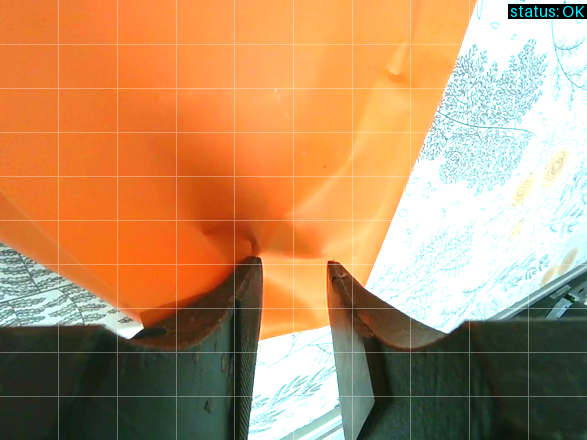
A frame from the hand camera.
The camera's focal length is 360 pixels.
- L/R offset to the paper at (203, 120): 1.2in left
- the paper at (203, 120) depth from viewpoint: 4.5in
